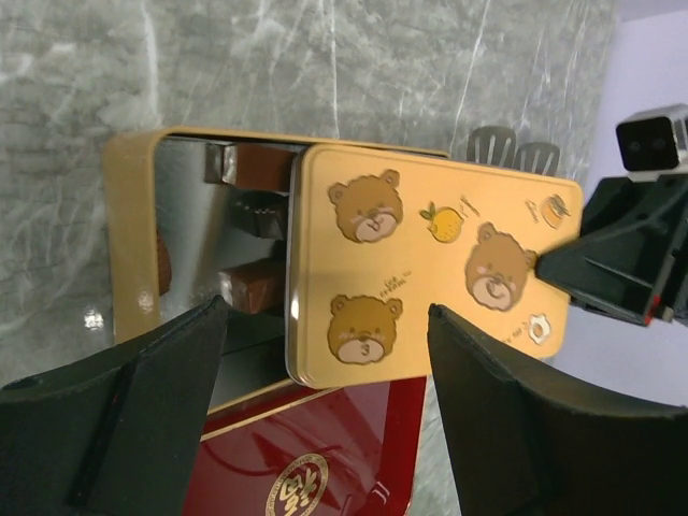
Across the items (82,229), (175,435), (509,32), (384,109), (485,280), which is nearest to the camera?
(175,435)

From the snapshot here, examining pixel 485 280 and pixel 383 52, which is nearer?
pixel 485 280

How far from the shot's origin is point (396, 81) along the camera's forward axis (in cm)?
29.0

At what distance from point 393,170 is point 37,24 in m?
0.152

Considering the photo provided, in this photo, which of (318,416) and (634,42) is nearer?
(318,416)

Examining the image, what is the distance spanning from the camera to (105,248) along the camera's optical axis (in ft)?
0.592

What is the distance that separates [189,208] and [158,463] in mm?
130

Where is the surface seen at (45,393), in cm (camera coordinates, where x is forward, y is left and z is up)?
(6.6, 4.7, -2.1)

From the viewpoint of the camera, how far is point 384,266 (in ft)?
0.680

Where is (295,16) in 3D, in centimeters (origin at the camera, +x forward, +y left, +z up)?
(22.4, 2.5, 13.1)

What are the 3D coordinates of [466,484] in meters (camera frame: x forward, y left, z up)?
(0.103, -0.031, -0.055)

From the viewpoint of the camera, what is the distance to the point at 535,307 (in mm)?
258

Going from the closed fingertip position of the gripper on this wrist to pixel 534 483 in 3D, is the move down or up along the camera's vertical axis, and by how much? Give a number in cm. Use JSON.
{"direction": "down", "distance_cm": 1.8}

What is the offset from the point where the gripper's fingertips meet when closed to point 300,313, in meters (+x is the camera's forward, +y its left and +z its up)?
(0.043, 0.013, -0.006)

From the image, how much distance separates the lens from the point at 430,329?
0.145 m

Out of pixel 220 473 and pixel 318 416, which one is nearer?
pixel 220 473

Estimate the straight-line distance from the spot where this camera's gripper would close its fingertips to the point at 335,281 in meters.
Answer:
0.049

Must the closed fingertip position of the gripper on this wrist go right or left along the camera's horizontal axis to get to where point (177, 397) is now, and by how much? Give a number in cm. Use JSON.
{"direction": "left", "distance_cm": 3.7}

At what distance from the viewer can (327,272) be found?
0.195m

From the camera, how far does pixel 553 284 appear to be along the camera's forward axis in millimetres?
260

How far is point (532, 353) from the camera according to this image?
0.260 metres

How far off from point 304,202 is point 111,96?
0.090 metres

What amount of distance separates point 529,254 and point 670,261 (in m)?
0.095

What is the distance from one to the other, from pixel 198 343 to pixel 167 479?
0.119 feet

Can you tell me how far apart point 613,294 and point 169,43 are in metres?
0.290

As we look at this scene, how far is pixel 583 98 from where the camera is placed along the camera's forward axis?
21.80 inches

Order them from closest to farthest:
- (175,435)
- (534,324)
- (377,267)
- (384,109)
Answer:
1. (175,435)
2. (377,267)
3. (534,324)
4. (384,109)
